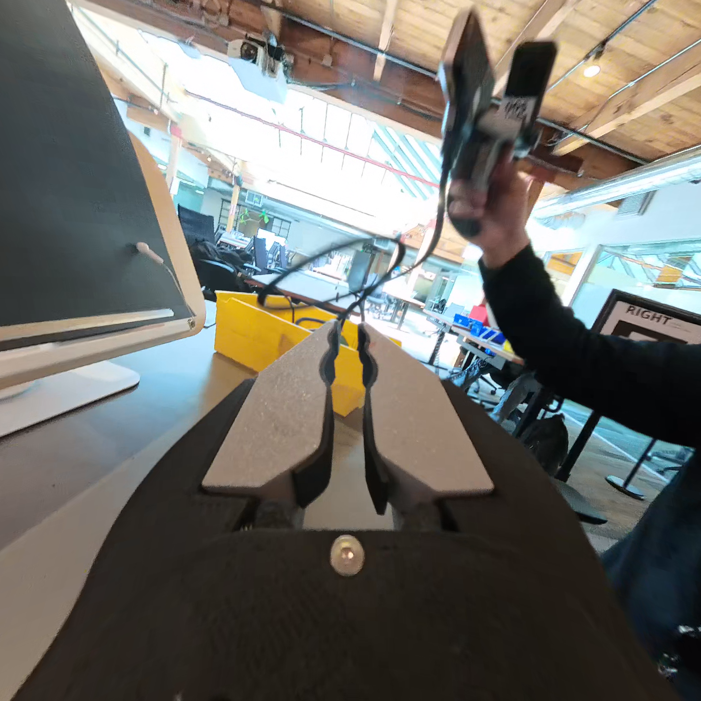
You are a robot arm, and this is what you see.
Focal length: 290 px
Operator: Where along the depth axis is the yellow bin at <258, 333>, counting from the camera? Reply in plain English.
Robot: Approximately 46.0 centimetres.
Operator: The monitor at <57, 171> is how far from the camera? Reply in plain English.
Robot: The monitor at <57, 171> sits about 23.6 centimetres away.
Operator: Of the two, the brown table at <114, 398> and the switch at <468, 64>, which one is farther back? Reply in plain English.
Robot: The brown table sits farther back.
Operator: How far off is pixel <66, 413> from whoever took this picture? Reply in plain English.
Robot: About 27.1 centimetres.
Operator: Which is the more faraway one, pixel <675, 91> or pixel <247, 38>? Reply in plain English.
Robot: It would be pixel <247, 38>.
Operator: Of the two, pixel <602, 412> and pixel <435, 104>, which one is farther back? Reply in plain English.
Robot: Pixel <435, 104> lies farther out.
Operator: Depth reading at pixel <264, 496>? Reply in plain English.
Robot: Pixel <264, 496> sits about 6.3 centimetres away.
